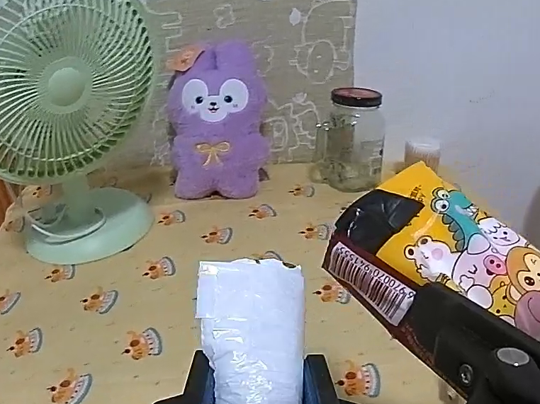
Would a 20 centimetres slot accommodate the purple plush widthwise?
yes

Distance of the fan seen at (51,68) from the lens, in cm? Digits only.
33.0

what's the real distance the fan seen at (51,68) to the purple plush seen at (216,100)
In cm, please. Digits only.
26.4

